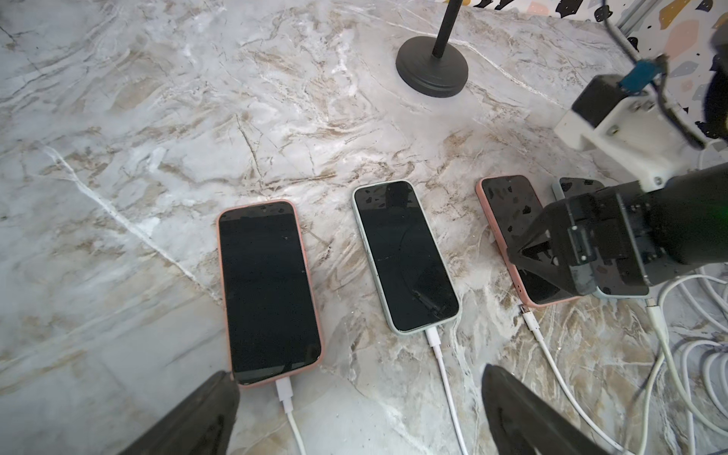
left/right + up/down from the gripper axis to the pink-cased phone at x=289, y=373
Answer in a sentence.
It's 5.3 cm left and 8.7 cm down.
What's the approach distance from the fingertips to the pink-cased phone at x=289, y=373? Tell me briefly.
Still 6.7 cm.
